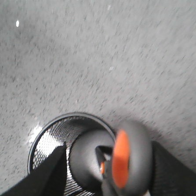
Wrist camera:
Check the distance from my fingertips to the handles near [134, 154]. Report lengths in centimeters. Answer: 2.0 cm.
